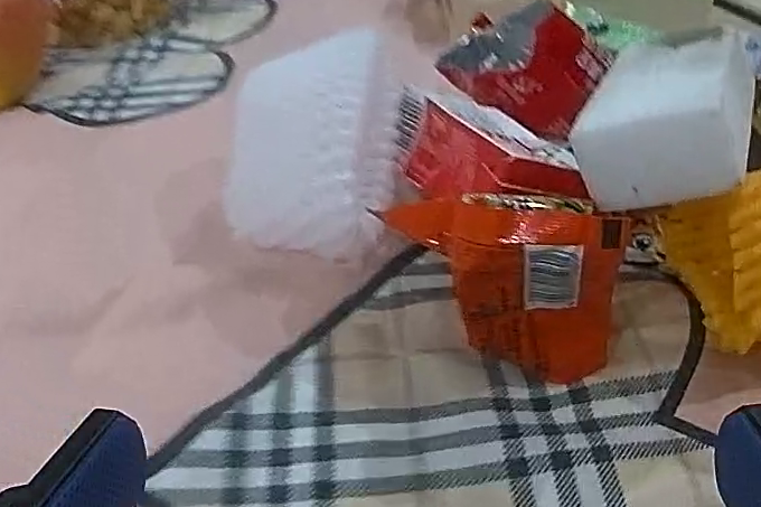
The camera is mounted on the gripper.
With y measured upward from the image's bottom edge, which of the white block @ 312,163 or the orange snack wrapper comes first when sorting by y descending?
the white block
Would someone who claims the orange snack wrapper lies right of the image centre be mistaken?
no
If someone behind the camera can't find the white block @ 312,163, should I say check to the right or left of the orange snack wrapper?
left
